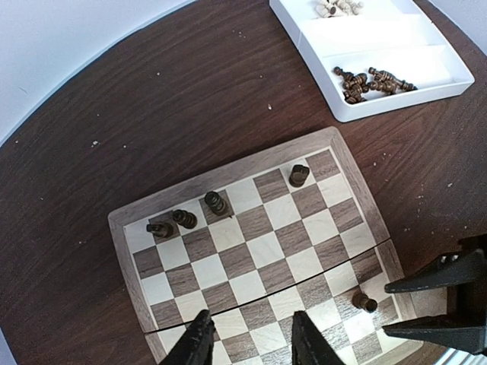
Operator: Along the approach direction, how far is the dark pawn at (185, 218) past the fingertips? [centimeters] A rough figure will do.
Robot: 14 cm
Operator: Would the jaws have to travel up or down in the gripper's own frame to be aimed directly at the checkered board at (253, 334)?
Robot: Down
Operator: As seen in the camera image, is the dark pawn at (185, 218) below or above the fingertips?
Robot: Above
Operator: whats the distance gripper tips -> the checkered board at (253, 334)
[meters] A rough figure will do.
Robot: 0.17 m
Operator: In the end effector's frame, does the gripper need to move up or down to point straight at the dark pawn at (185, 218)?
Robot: Down
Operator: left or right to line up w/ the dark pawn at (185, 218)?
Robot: Left
